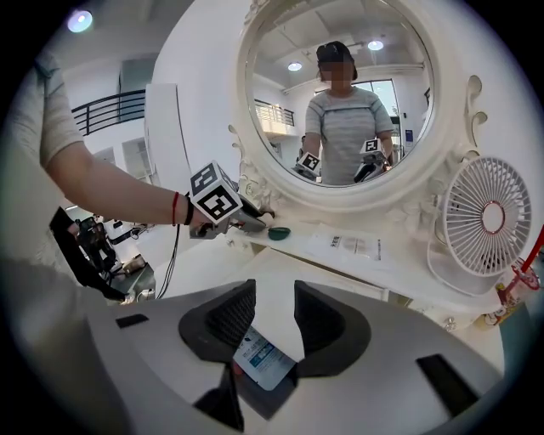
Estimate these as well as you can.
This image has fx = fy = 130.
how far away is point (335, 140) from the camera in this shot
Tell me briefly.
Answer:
It's 24.2 inches away.
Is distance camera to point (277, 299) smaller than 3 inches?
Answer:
no
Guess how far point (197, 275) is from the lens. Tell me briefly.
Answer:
Roughly 13.6 inches from the viewpoint.
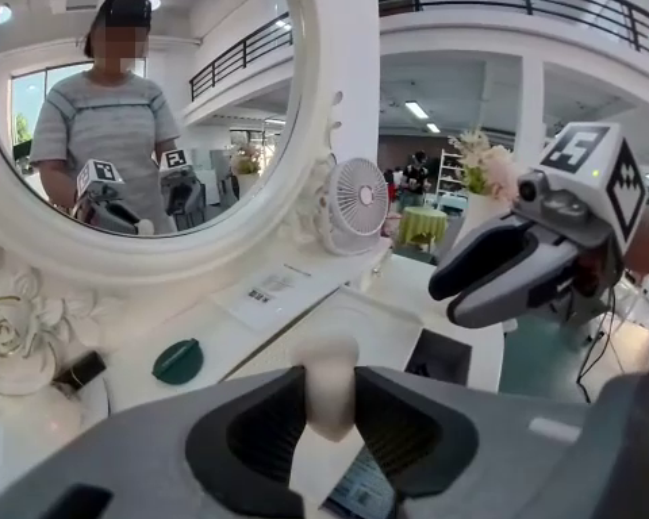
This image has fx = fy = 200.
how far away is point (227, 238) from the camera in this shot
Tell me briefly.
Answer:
It's 10.4 inches away.
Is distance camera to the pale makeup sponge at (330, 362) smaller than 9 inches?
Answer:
yes
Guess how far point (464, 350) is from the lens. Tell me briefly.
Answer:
Roughly 8.9 inches from the viewpoint.
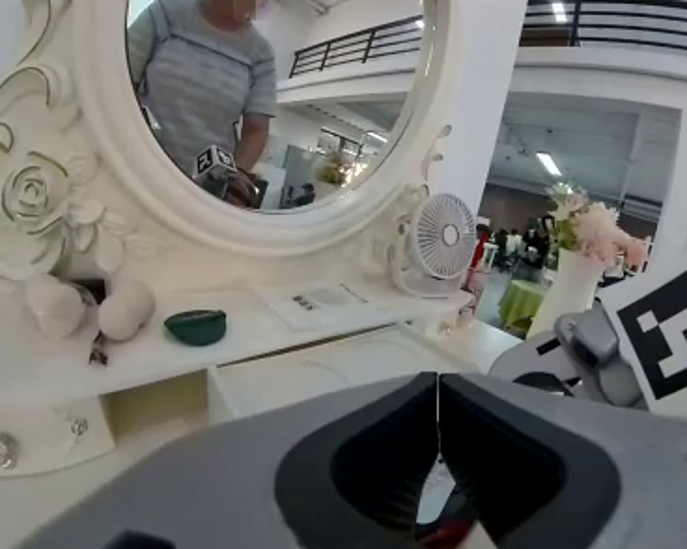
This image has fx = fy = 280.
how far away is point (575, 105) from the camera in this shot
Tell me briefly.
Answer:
It's 71.1 inches away.
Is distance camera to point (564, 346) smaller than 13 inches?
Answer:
yes
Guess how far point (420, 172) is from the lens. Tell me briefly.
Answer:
Roughly 19.4 inches from the viewpoint.
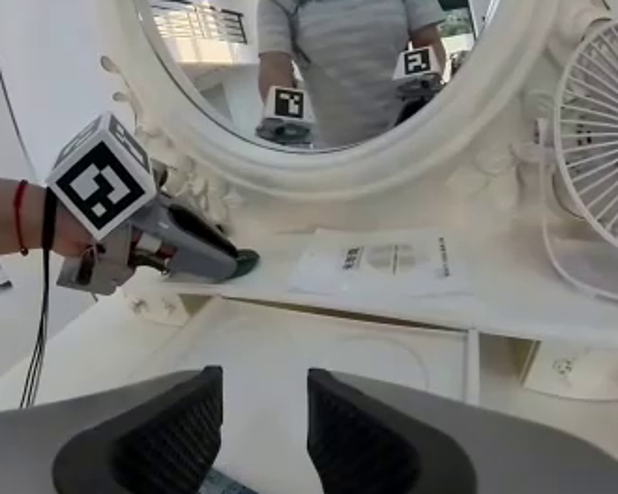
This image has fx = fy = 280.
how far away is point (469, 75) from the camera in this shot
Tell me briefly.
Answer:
It's 8.0 inches away.
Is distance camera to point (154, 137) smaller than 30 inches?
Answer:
yes
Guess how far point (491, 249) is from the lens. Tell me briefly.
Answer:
Roughly 9.5 inches from the viewpoint.
